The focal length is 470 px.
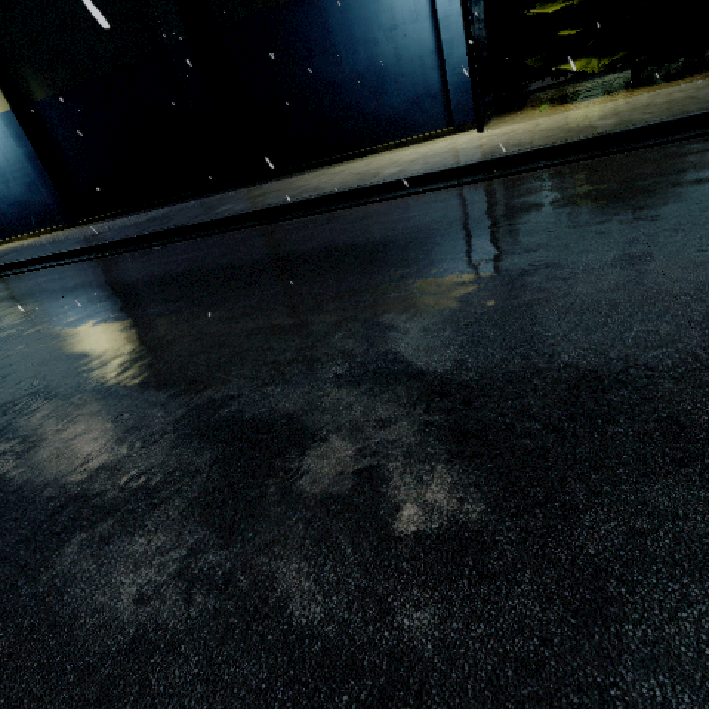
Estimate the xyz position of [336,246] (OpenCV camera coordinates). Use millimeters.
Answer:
(-237, -1559, 7066)

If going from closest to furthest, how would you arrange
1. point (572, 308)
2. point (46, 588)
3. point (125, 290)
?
point (46, 588) < point (572, 308) < point (125, 290)

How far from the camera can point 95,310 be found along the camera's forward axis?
295 inches

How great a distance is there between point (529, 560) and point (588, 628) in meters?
0.31

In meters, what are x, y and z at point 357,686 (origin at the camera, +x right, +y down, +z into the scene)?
(0.01, 1.10, 1.51)

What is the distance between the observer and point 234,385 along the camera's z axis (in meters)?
3.81

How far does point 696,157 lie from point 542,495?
255 inches

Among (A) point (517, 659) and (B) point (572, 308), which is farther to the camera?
(B) point (572, 308)

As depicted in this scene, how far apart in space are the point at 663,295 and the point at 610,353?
857 millimetres

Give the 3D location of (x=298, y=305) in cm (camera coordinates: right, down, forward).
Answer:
(-58, -50, 514)

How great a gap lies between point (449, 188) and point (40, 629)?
8480mm

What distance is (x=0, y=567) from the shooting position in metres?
2.59

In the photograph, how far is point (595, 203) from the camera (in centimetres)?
556

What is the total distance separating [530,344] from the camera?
3.13 meters

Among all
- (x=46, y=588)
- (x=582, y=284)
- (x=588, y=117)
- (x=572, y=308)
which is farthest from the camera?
(x=588, y=117)

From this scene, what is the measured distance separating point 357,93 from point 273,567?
18.9 meters

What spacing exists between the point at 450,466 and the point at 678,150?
713cm

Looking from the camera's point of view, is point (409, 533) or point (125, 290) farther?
point (125, 290)

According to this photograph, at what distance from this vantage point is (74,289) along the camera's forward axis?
957 centimetres

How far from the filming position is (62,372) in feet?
17.2

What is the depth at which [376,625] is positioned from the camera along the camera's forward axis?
65.9 inches

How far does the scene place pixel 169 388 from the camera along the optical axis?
4.10 metres
